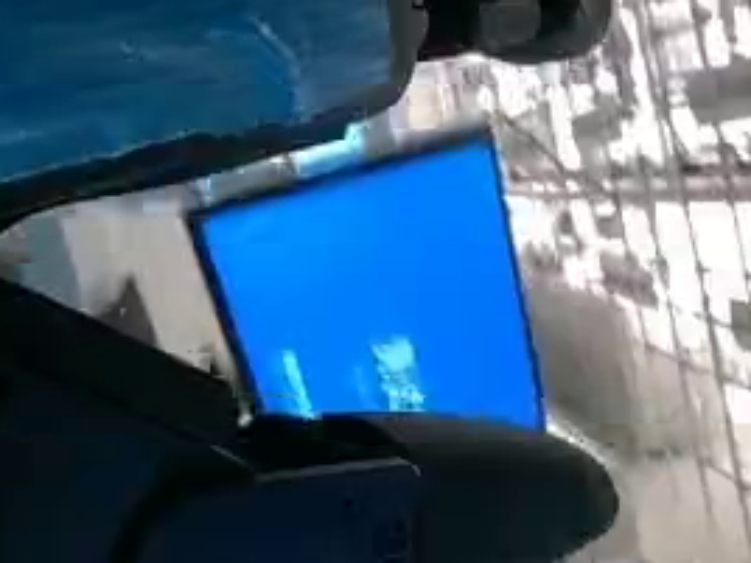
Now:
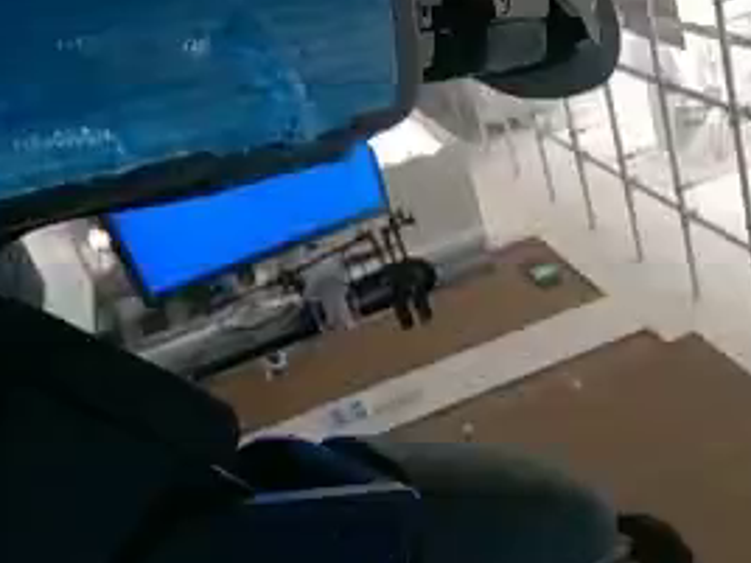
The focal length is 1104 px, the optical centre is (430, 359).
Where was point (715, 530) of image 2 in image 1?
out of view
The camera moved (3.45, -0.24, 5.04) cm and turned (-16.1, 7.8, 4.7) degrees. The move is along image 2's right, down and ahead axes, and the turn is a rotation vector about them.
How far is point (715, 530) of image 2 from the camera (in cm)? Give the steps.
Same point in image 1: out of view, so can't triangulate
Depth: about 286.4 cm
